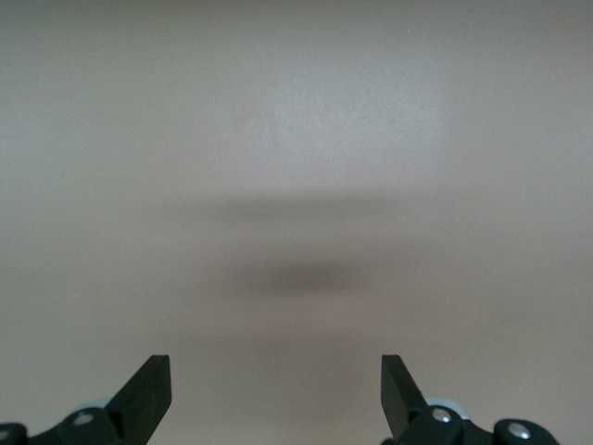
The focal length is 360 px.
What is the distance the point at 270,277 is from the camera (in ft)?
1.53

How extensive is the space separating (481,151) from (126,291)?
1.585 ft

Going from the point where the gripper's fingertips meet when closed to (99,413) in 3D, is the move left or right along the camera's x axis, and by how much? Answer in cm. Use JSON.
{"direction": "left", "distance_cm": 5.1}

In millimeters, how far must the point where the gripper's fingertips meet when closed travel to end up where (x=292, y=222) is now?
294

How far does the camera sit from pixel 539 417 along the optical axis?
1.673 ft

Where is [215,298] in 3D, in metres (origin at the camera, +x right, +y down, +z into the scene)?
(-0.111, 0.095, 0.475)

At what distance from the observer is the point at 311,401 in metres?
0.51

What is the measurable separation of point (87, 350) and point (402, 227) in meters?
0.46

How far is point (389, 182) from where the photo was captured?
0.43 meters

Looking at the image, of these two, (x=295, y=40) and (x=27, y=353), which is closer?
(x=295, y=40)

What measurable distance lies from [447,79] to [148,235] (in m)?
0.40

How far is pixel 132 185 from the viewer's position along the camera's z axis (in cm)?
43.8

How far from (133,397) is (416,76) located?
409 millimetres

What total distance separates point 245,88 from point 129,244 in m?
0.24

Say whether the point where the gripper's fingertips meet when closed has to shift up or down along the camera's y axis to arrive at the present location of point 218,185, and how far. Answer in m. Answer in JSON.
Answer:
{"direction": "up", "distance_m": 0.111}

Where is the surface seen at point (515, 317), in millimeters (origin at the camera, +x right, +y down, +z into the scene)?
(283, 119, 465)

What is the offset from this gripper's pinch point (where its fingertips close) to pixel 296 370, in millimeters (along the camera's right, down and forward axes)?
(7, 137, 333)

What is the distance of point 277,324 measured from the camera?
483mm

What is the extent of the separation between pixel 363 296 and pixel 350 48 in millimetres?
300

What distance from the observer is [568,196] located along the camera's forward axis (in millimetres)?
433

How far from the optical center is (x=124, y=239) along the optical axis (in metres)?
0.46

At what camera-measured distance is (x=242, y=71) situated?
406mm

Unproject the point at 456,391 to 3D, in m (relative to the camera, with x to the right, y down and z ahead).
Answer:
(0.230, 0.243, 0.523)
